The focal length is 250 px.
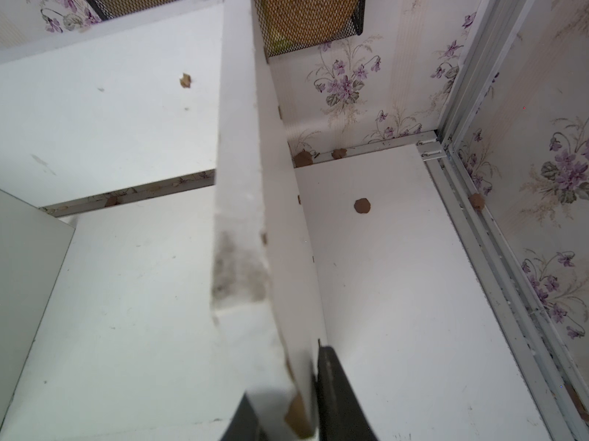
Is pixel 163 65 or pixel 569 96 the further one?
pixel 569 96

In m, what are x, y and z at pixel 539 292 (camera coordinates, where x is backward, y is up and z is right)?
(-0.394, -0.106, 0.388)

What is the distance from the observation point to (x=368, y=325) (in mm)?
369

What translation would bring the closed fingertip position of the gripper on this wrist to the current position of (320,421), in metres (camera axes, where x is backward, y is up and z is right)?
(0.025, -0.003, 0.007)

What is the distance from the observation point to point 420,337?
0.352 metres

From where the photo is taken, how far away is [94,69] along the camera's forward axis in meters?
0.111

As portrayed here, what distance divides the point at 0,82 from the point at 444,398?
0.473m

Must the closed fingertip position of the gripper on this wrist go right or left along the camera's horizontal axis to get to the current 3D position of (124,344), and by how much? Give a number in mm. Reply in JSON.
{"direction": "left", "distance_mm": 108}

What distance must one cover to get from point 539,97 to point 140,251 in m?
0.517

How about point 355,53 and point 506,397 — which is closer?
point 506,397

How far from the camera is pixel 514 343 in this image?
34.8 cm

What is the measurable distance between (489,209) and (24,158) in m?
0.621

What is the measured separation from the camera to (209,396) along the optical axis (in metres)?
0.134

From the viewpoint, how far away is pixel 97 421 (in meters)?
0.141

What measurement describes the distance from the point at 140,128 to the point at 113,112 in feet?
0.042

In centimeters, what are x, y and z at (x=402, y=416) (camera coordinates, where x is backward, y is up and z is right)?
(-31.7, -23.4, 13.8)

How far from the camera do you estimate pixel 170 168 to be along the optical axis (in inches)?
6.41

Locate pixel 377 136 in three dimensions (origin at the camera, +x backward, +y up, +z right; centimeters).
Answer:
(-54.2, 17.1, 18.1)

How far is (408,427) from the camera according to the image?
0.312m

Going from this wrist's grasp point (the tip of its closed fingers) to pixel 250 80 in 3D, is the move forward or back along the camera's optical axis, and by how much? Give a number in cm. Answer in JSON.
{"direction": "back", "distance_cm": 2.5}

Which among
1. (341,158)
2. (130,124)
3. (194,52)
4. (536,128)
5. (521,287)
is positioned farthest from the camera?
(341,158)

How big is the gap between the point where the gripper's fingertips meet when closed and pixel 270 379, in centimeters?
5.0

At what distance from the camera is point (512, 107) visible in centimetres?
38.9

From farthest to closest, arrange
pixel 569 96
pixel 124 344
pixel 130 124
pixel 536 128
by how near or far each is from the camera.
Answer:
pixel 536 128, pixel 569 96, pixel 124 344, pixel 130 124

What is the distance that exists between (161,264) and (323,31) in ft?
0.936

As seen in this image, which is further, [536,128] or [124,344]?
[536,128]

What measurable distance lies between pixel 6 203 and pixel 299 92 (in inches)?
15.83
